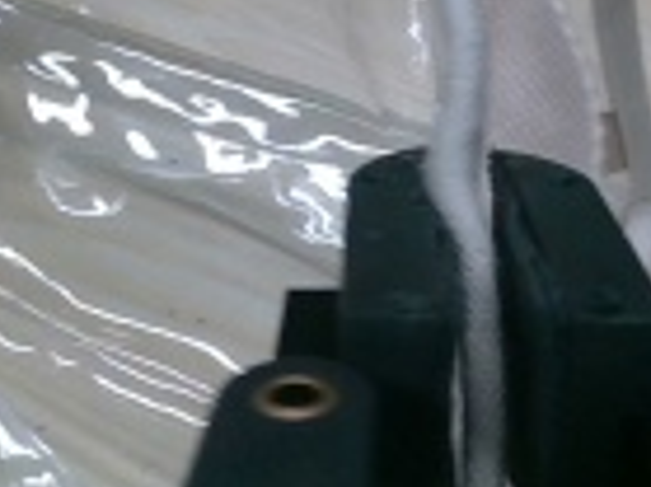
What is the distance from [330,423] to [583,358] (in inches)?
0.80

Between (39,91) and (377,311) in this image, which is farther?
(39,91)

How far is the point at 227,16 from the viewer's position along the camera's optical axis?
339mm

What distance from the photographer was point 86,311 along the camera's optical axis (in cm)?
29.9

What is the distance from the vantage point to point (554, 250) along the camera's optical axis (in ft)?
0.28

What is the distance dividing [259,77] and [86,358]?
10.3 centimetres

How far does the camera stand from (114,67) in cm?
33.4

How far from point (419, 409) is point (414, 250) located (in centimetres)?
1.4

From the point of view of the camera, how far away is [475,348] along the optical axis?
8.8 cm

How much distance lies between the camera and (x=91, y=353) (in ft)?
0.96

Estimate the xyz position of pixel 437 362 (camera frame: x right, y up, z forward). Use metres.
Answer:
(0.009, -0.009, 0.078)

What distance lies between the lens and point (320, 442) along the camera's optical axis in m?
0.07

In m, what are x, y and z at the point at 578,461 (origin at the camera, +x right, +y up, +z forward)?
(0.019, -0.017, 0.078)

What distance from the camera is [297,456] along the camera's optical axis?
0.07 m

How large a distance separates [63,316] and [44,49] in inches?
3.79

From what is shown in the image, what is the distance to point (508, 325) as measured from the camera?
3.48 inches

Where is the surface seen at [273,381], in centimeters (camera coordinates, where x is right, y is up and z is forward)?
(-0.4, -1.0, 7.4)

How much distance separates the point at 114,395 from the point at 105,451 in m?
0.01

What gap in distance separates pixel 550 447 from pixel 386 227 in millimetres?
24
